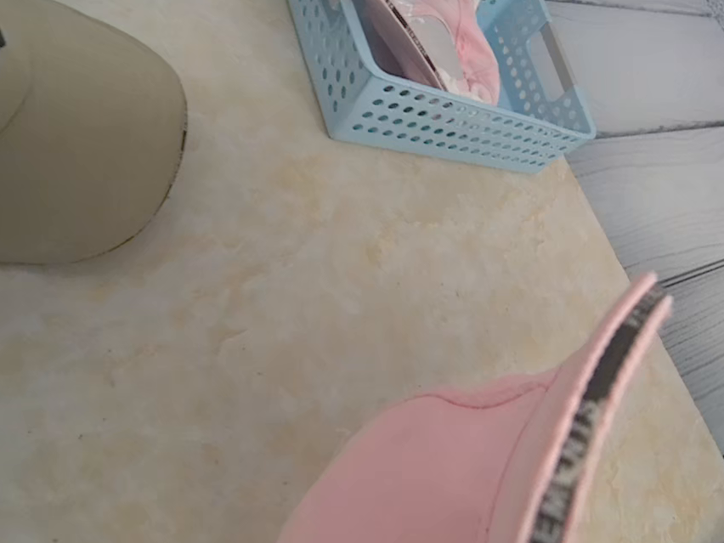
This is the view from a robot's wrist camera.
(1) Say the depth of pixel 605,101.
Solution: Approximately 66.7cm
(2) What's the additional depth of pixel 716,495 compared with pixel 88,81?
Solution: Approximately 19.9cm
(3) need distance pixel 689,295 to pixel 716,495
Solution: Approximately 22.1cm
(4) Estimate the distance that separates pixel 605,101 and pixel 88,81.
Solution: Approximately 55.0cm
